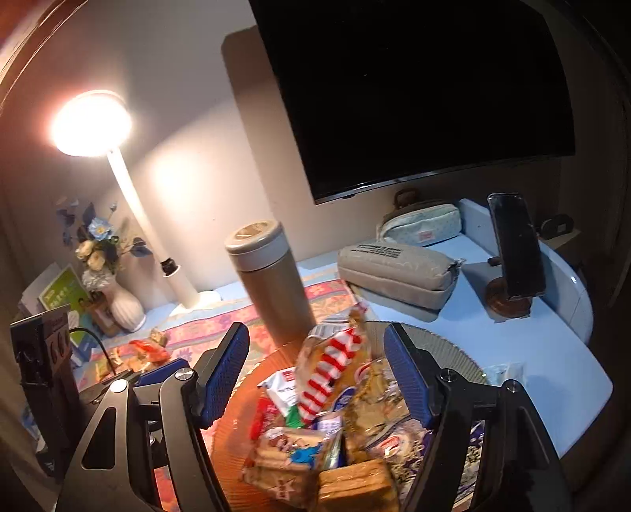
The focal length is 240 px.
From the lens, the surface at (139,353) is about 35.9 cm away.
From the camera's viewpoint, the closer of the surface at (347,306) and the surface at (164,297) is the surface at (347,306).
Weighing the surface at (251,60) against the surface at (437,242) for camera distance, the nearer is the surface at (251,60).
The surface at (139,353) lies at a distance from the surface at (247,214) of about 37.8 cm.
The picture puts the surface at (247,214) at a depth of 51.4 cm.
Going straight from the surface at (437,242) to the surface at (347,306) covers 25.9 cm.
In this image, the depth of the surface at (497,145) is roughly 37.6 cm.
